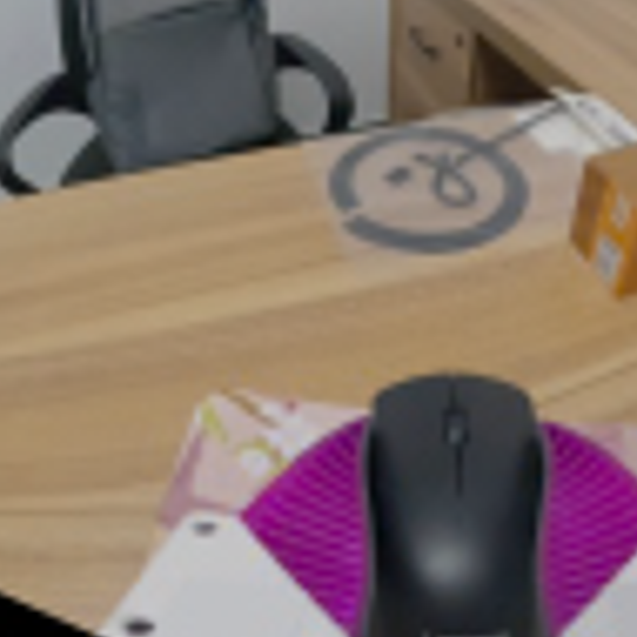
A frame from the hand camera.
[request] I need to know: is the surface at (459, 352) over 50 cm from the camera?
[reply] no
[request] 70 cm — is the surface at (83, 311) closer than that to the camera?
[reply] yes
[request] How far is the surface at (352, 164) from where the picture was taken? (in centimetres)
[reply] about 47.6 cm
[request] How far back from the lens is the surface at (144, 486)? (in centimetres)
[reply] about 29.5 cm
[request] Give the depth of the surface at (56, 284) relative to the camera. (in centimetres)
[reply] about 39.9 cm
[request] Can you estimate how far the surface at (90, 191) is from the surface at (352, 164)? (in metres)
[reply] about 0.229 m
